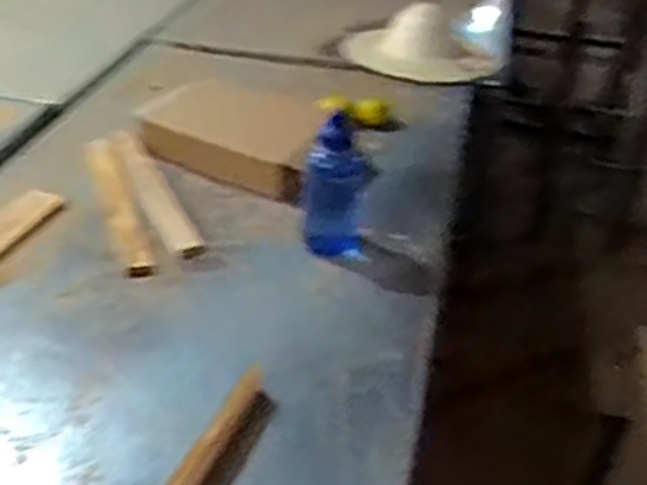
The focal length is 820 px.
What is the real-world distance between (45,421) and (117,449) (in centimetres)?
11.7

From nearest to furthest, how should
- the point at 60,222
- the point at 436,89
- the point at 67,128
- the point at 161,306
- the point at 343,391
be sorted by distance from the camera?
the point at 343,391 → the point at 161,306 → the point at 60,222 → the point at 67,128 → the point at 436,89

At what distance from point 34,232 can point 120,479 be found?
591 mm

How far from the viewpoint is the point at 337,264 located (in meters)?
1.440

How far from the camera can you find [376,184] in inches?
58.61

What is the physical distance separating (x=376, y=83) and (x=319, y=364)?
44.30 inches

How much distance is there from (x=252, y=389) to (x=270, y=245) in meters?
0.414

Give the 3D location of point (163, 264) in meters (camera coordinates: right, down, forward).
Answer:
(-0.275, 0.038, 1.398)

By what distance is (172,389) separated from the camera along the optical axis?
1.145 meters

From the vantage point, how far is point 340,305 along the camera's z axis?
4.412 feet

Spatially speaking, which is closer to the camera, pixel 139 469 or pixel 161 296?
pixel 139 469

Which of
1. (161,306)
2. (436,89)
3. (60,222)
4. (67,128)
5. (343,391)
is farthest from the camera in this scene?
(436,89)

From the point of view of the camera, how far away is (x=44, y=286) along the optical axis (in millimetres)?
1331

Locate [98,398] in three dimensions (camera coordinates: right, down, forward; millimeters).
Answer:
(-319, 221, 1144)

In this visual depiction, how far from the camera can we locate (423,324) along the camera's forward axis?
1282mm

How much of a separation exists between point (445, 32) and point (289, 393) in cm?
145.8

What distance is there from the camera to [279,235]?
4.854 feet

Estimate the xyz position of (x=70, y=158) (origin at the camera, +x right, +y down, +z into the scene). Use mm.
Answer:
(-525, -176, 1676)

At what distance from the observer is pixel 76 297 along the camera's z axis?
1315mm

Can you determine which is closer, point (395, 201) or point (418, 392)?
point (418, 392)

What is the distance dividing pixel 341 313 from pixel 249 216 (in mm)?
289

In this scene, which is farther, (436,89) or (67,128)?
(436,89)

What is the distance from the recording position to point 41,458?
1065mm
